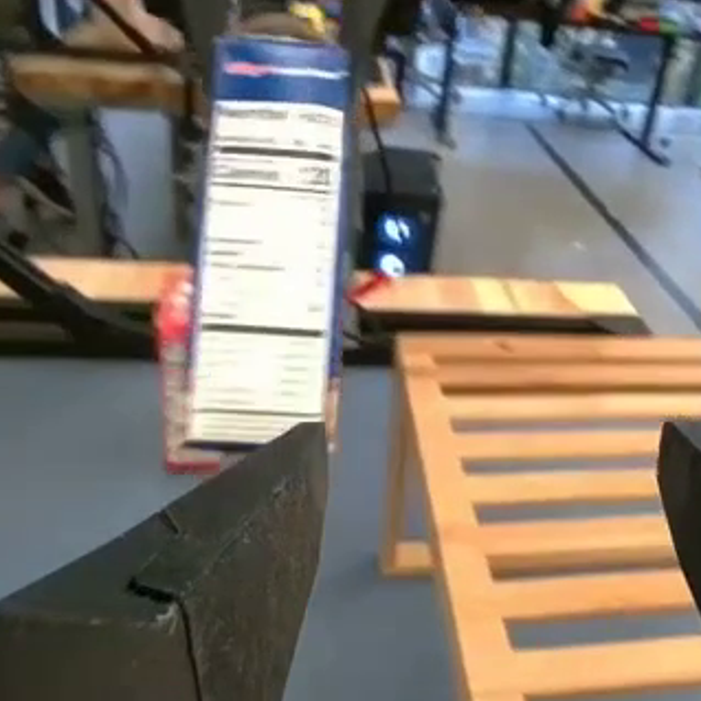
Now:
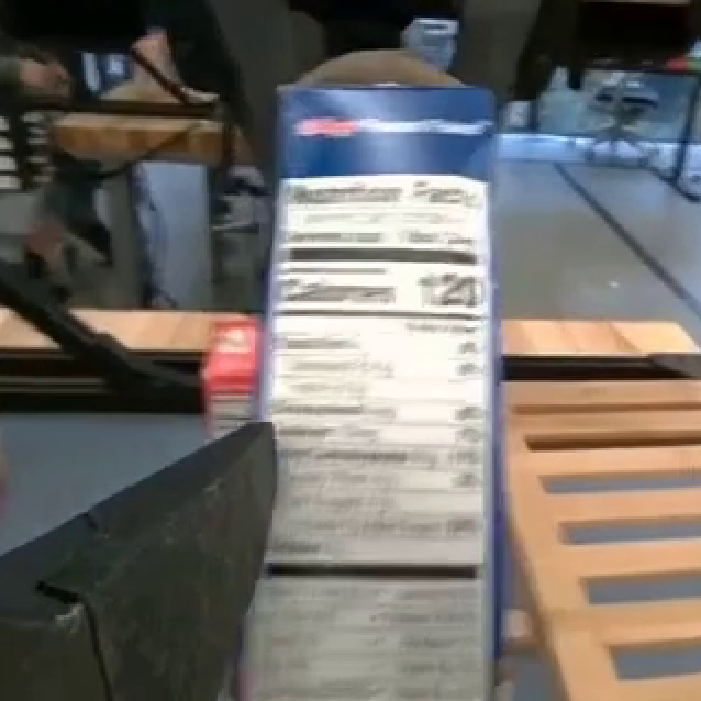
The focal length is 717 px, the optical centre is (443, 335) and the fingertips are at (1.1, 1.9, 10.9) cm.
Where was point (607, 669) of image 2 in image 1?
[485, 574]
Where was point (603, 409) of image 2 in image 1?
[517, 362]
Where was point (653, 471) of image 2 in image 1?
[554, 417]
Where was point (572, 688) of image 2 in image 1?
[453, 590]
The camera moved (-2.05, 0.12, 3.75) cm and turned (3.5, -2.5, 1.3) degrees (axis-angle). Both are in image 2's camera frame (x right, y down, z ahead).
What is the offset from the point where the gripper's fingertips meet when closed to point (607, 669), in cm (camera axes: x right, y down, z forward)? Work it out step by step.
In image 1: (485, 574)
Lens distortion: small
Corrected for the turn = (485, 574) rotated by (-3.5, 2.5, -1.3) degrees = (524, 623)
Parallax in x = 524 - 607 = -83 px
Pixels from centre = 524 - 443 = 81 px
Depth = (focal length * move right - pixels from centre * move ahead) / parallax = (717 * (-2.05) - 81 * 3.75) / (-83) = (-1469.85 - 303.75) / (-83) = -1773.6 / (-83) = 21.4 cm
Right of the camera = (x - centre x) * depth / focal length = (607 - 443) * 21.4 / 717 = 4.9 cm
Down from the camera = (y - centre y) * depth / focal length = (669 - 335) * 21.4 / 717 = 10.0 cm
Offset = (right, down, depth) - fingertips = (4.9, 10.0, 21.4) - (1.1, 1.9, 10.9) = (3.8, 8.1, 10.5) cm
Would the fingertips close on that exact spot? no
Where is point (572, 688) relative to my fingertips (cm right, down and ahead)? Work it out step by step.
In image 1: (453, 590)
Lens distortion: small
Corrected for the turn = (453, 590) rotated by (-3.5, 2.5, -1.3) degrees = (491, 640)
Parallax in x = 491 - 572 = -81 px
Pixels from centre = 491 - 443 = 48 px
Depth = (focal length * move right - pixels from centre * move ahead) / parallax = (717 * (-2.05) - 48 * 3.75) / (-81) = (-1469.85 - 180) / (-81) = -1649.85 / (-81) = 20.4 cm
Right of the camera = (x - centre x) * depth / focal length = (572 - 443) * 20.4 / 717 = 3.7 cm
Down from the camera = (y - centre y) * depth / focal length = (688 - 335) * 20.4 / 717 = 10.0 cm
Offset = (right, down, depth) - fingertips = (3.7, 10.0, 20.4) - (1.1, 1.9, 10.9) = (2.6, 8.1, 9.5) cm
Would the fingertips close on that exact spot? no
